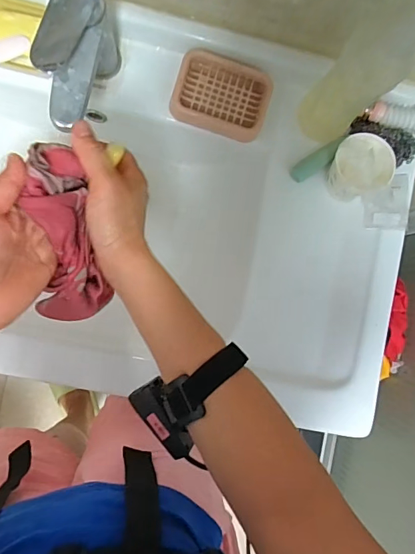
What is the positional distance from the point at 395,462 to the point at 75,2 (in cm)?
111.3

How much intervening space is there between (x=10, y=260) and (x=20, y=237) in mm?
23

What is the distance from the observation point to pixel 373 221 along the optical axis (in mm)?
586

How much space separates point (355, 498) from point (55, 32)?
124.0 cm

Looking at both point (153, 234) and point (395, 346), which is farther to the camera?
point (395, 346)

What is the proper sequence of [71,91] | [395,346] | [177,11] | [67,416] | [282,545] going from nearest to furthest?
[282,545] < [71,91] < [177,11] < [395,346] < [67,416]

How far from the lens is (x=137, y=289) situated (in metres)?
0.36

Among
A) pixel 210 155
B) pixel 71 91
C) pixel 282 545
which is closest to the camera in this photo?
pixel 282 545

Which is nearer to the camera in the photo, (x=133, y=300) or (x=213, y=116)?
(x=133, y=300)

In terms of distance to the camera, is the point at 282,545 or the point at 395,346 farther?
the point at 395,346

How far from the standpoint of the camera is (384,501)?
42.09 inches

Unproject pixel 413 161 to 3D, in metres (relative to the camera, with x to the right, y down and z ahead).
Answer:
(0.273, -0.153, 0.574)

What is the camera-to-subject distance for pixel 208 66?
22.25 inches

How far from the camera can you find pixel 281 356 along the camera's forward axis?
0.59 m

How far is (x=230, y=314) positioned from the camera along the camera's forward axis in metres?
0.60

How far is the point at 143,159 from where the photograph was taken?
72.5cm

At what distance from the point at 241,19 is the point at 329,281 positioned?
0.35 metres

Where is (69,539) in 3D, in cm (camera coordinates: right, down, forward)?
(-11.4, 21.7, 35.9)

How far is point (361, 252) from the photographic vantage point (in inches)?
22.92

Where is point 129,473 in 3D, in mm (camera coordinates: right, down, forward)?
(-78, 196, 433)

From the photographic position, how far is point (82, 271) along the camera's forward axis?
379mm

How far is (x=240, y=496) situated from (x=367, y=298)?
348mm

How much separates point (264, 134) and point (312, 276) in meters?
0.21
